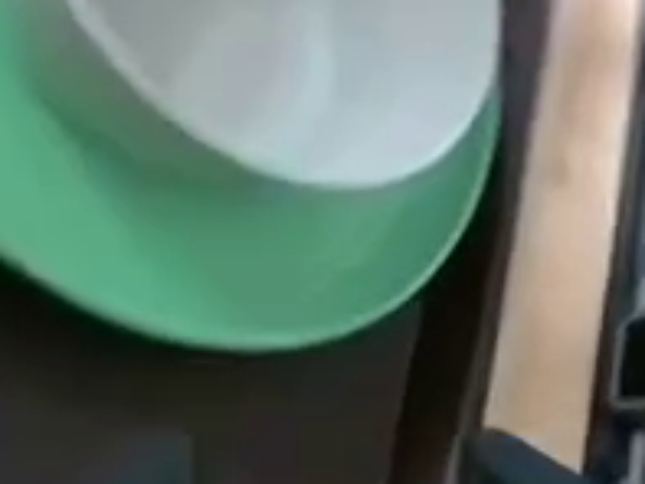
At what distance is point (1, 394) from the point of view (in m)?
0.283

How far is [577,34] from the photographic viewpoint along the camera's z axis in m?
0.523

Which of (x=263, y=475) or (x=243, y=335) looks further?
(x=263, y=475)

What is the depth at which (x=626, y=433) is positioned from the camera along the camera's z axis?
442mm

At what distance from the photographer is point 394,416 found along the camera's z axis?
0.374 m

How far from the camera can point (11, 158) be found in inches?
11.46

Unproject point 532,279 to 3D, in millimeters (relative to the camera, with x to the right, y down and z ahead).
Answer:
(86, 16, 451)

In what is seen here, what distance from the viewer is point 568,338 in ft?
1.498

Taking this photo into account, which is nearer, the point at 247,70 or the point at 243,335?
the point at 243,335

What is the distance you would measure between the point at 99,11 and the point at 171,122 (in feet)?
0.298

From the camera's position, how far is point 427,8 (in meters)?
0.355

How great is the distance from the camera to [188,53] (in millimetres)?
346

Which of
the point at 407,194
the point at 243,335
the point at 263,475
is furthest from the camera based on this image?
the point at 407,194

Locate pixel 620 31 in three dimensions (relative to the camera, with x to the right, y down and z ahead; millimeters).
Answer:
(148, -105, 551)

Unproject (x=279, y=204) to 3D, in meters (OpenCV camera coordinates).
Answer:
(-0.015, -0.012, 0.350)

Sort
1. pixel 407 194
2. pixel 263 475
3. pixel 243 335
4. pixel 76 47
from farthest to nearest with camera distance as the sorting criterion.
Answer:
1. pixel 407 194
2. pixel 263 475
3. pixel 243 335
4. pixel 76 47

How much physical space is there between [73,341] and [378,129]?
11.5 cm

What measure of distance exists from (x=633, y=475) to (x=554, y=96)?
174 millimetres

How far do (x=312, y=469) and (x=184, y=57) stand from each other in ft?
0.461

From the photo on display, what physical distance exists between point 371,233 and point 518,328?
0.350 feet

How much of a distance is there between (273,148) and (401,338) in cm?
8.7

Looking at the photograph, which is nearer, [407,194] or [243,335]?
[243,335]

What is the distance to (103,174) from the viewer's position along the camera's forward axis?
0.309m
